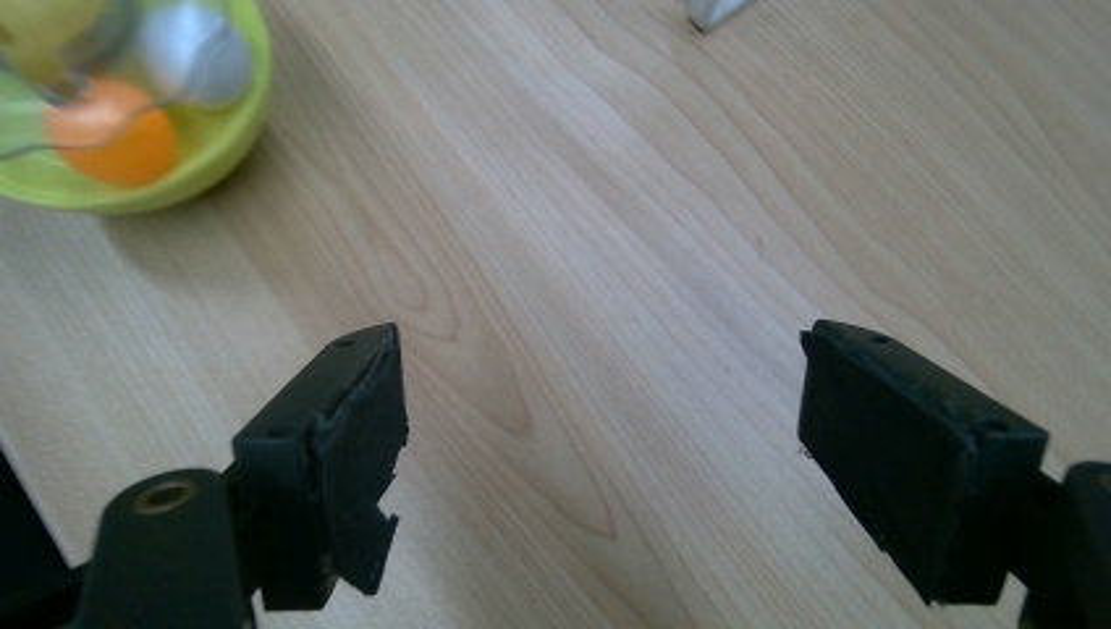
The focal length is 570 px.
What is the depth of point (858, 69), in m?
0.221
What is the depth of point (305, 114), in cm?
19.5
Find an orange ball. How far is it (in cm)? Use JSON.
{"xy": [116, 150], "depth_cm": 14.3}
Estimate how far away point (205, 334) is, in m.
0.172
